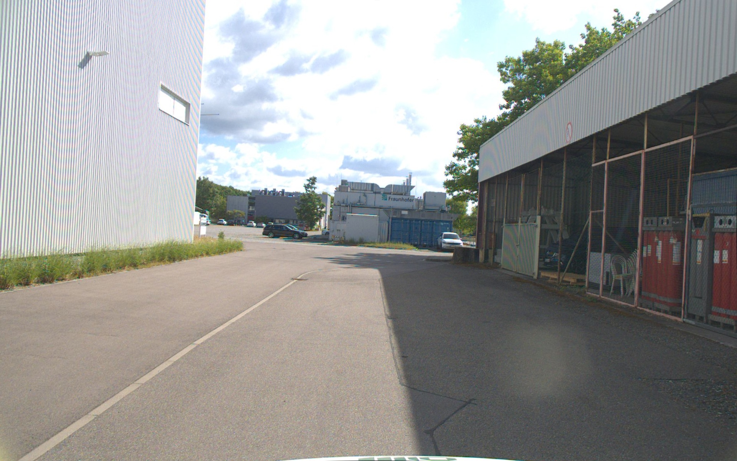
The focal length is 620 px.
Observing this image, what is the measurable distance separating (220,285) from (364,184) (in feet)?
168

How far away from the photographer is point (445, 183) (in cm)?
4115

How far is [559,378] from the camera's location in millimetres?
6627

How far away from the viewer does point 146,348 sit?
24.7 ft

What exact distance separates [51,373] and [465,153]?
3689 cm

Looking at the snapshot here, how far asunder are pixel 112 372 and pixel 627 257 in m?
13.5

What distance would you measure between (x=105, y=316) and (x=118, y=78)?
14057mm

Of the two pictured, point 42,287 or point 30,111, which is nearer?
point 42,287

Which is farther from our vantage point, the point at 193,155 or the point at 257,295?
the point at 193,155

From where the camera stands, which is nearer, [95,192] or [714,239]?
[714,239]

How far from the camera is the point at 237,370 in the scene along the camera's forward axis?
264 inches

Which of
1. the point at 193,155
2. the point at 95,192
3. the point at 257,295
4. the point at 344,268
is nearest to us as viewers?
the point at 257,295

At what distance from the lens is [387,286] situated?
16799 millimetres

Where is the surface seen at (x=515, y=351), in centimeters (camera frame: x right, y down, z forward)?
(183, 154, 805)

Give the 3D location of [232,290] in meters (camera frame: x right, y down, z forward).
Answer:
(-3.36, 1.43, 14.63)

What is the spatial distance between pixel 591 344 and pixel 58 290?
979 cm

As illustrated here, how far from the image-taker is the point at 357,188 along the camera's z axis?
218ft

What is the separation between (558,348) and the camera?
27.4 ft

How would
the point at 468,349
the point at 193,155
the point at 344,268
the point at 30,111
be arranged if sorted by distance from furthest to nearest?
the point at 193,155 → the point at 344,268 → the point at 30,111 → the point at 468,349

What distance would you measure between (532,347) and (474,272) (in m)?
15.7

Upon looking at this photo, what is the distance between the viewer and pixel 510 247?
25225 millimetres

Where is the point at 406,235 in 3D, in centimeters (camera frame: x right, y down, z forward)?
(311, 80, 5986)

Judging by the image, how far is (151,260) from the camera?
18.2 metres
